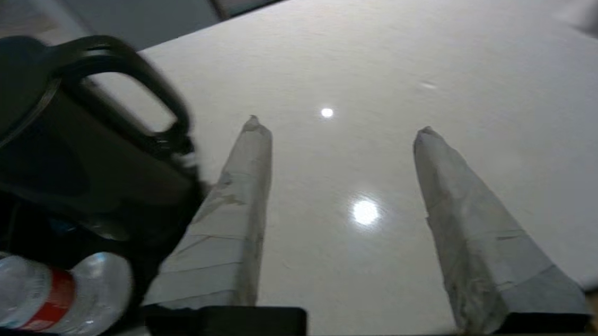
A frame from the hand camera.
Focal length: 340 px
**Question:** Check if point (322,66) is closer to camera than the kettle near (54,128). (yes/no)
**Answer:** No

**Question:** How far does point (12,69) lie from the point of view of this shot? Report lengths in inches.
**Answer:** 10.8 inches

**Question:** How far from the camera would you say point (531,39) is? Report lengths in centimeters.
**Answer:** 46.4 centimeters

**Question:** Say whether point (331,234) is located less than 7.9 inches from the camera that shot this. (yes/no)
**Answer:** No

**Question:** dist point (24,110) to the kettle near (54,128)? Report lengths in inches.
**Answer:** 1.0 inches

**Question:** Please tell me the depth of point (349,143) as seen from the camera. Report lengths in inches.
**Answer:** 18.0 inches

